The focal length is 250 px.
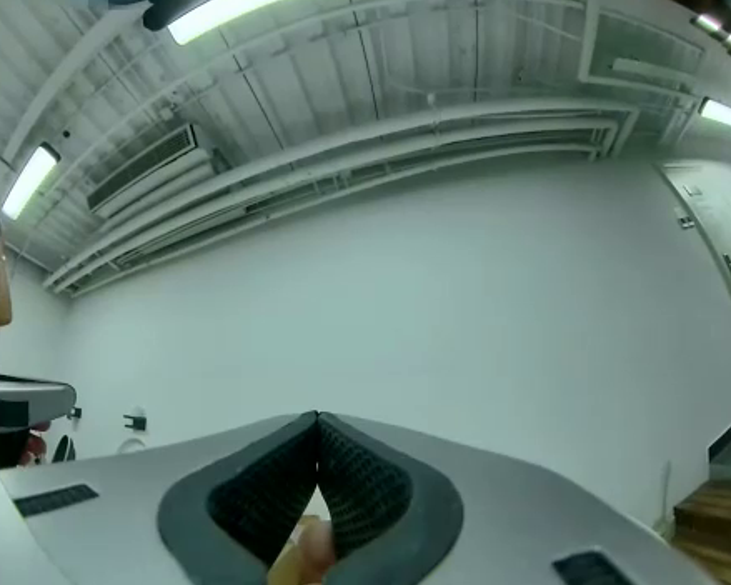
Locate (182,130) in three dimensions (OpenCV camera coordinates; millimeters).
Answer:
(-1099, -1031, 1148)

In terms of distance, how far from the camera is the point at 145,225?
1.584 meters

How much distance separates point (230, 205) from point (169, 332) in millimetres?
1099

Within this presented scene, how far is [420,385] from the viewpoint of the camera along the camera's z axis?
1.168m

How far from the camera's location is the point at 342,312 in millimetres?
1408

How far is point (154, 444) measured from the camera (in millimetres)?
1166

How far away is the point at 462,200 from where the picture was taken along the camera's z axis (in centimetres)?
162.0

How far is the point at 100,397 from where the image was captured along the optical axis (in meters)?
1.364

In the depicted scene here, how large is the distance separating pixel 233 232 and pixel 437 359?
5.450ft

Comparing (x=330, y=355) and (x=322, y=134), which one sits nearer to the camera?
(x=330, y=355)

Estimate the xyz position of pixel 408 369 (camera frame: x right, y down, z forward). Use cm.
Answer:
(21.7, 37.3, 121.3)

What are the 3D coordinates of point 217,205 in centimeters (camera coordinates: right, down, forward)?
(-102.9, -62.5, 152.8)

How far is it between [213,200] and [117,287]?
1799mm

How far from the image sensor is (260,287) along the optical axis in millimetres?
1586

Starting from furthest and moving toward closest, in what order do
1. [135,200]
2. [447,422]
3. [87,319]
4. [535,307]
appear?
1. [87,319]
2. [135,200]
3. [535,307]
4. [447,422]

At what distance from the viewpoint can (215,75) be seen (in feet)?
3.457

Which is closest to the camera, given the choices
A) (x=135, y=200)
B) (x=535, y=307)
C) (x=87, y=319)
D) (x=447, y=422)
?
(x=447, y=422)

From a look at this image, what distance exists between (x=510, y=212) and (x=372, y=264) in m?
0.962

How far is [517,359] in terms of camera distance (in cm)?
114.5

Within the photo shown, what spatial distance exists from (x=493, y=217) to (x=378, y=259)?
785 mm

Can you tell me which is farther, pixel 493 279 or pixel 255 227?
pixel 255 227

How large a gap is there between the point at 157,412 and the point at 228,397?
65.4 cm

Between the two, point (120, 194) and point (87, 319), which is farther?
point (87, 319)
